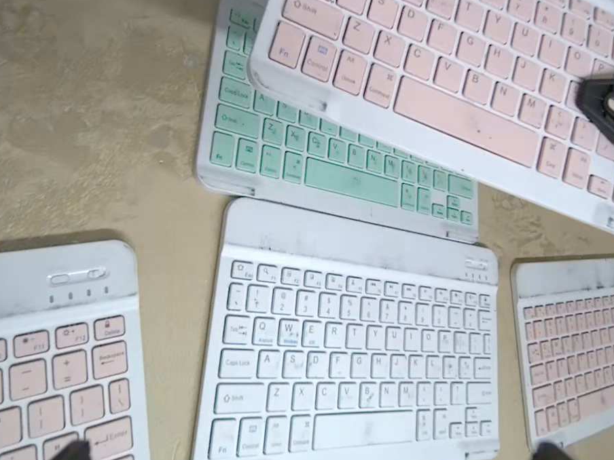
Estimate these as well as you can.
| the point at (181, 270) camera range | 26 centimeters. |
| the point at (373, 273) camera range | 32 centimeters. |
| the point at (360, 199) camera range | 31 centimeters. |
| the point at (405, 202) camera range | 33 centimeters. |
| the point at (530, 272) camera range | 40 centimeters. |
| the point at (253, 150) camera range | 27 centimeters. |
